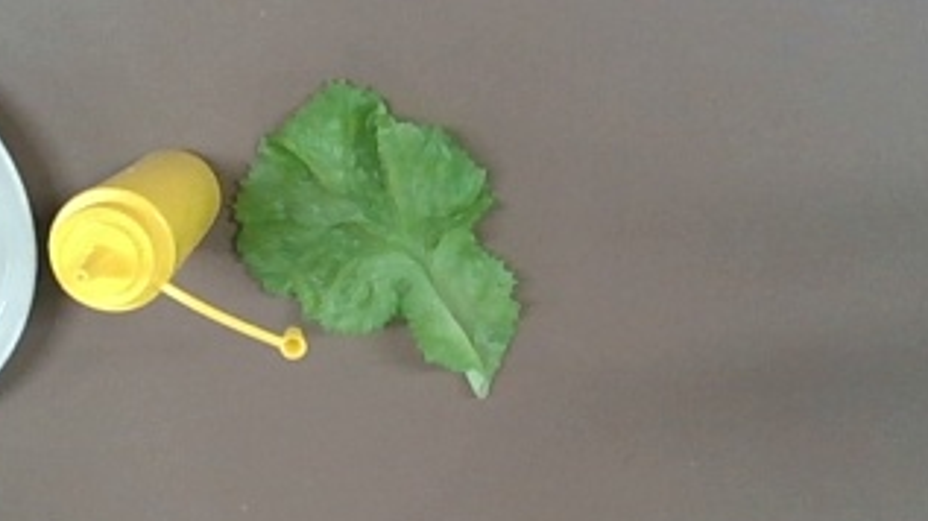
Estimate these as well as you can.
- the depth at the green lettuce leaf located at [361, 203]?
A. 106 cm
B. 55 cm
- B. 55 cm
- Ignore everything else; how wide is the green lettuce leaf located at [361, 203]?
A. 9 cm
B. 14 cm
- B. 14 cm
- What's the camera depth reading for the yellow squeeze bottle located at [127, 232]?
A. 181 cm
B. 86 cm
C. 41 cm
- C. 41 cm
